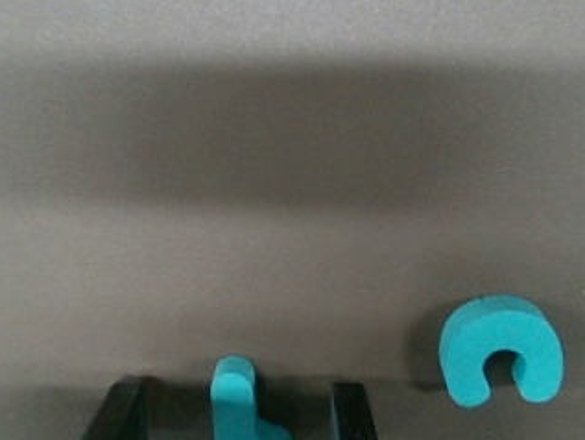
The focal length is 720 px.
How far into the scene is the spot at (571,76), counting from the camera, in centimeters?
around 14.2 cm

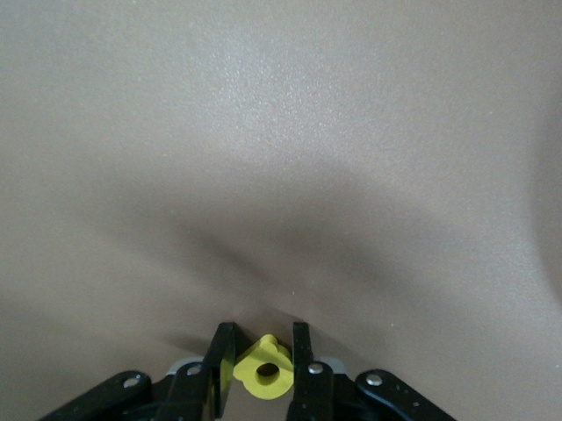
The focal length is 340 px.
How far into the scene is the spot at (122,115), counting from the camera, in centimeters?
around 14.4 cm

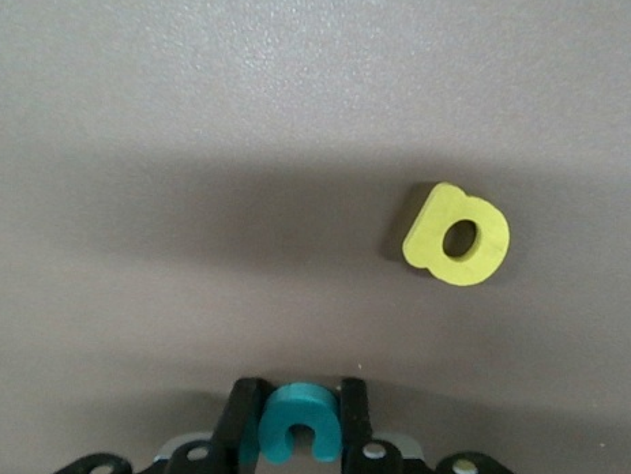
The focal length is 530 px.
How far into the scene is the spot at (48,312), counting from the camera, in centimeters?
around 15.6 cm

